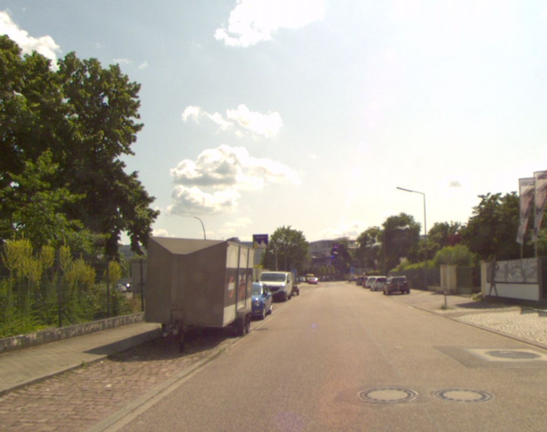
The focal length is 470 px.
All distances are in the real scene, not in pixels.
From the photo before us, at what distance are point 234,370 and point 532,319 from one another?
10.6 meters

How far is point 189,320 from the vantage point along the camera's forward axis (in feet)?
35.9

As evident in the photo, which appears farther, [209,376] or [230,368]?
[230,368]

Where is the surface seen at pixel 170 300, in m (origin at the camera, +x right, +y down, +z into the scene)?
(-2.30, 2.02, 10.97)

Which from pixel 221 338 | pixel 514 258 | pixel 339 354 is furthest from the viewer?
pixel 514 258

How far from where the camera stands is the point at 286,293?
96.5 ft

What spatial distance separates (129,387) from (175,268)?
3737 millimetres

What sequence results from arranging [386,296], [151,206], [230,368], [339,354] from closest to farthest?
[230,368], [339,354], [151,206], [386,296]

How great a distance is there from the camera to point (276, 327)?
1590cm

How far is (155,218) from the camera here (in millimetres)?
26967

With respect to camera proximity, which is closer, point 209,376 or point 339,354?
point 209,376

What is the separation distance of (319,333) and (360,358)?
468cm

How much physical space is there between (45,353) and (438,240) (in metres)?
68.9

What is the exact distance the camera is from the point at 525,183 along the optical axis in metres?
19.8

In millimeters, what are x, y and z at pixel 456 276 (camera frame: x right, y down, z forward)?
(13137, 4326, 31477)

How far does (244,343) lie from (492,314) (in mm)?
10172

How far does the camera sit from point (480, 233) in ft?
73.6

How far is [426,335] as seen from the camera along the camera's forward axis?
40.4 ft

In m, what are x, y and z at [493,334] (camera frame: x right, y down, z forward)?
(6.20, 3.30, 12.07)

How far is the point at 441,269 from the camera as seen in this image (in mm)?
33809

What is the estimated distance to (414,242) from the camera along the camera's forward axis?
231 feet

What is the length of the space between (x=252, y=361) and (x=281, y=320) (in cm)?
910

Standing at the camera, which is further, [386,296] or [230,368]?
[386,296]
